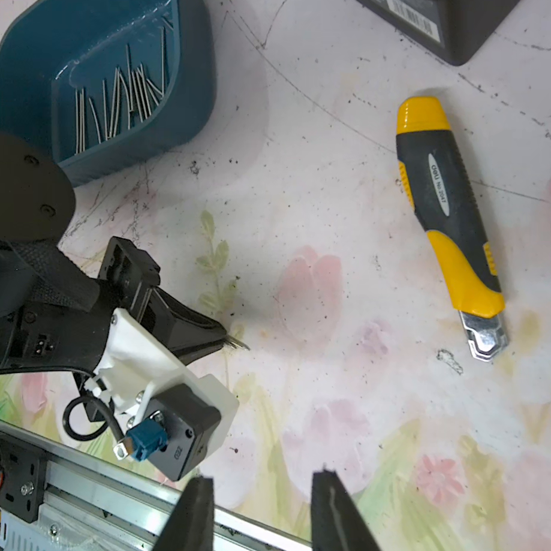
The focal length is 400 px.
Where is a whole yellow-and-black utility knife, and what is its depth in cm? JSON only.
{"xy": [437, 186], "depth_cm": 24.6}
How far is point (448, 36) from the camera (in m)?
0.228
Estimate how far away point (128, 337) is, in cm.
24.2
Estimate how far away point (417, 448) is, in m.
0.262
